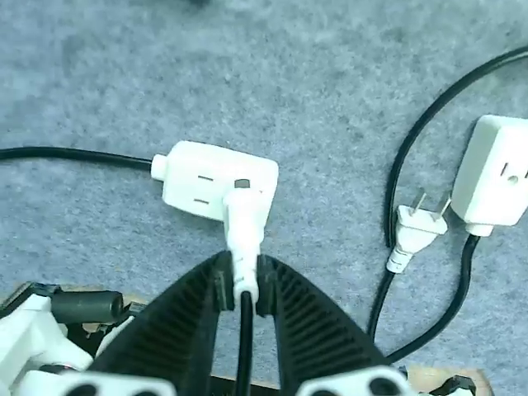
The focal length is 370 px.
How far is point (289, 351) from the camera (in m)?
0.088
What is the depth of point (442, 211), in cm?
18.9
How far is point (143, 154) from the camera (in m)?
0.177
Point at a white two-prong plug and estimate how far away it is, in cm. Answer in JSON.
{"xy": [418, 227], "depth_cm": 18.5}
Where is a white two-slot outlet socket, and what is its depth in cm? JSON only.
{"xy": [199, 172], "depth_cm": 16.5}
